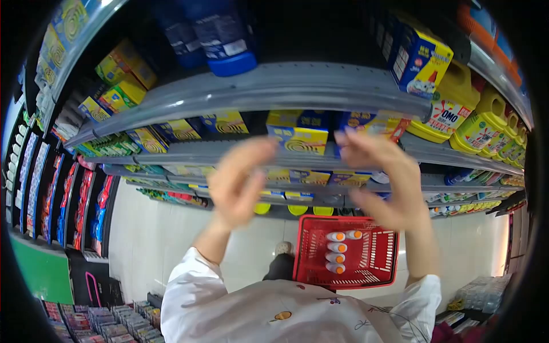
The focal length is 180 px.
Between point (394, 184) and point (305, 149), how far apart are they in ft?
0.99

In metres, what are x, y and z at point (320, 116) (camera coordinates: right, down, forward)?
(0.112, -0.122, 0.361)

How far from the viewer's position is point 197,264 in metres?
0.27

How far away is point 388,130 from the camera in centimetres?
27.5

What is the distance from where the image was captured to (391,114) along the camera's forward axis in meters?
0.24

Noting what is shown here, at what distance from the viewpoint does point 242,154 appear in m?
0.19

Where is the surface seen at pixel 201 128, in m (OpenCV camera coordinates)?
(-0.205, -0.132, 0.491)

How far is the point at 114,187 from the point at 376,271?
274.3 cm

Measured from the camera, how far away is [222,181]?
190 millimetres

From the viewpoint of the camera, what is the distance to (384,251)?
633 mm

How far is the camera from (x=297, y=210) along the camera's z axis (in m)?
1.15

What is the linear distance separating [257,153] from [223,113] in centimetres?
28.9

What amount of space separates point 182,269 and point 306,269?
24.20 inches

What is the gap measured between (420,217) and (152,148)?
2.273 ft

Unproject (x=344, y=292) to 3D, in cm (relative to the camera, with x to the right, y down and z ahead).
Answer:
(29.1, 46.9, 51.7)

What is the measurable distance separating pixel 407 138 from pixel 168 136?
0.69 m

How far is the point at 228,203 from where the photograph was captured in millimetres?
194

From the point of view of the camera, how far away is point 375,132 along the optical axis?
0.28m
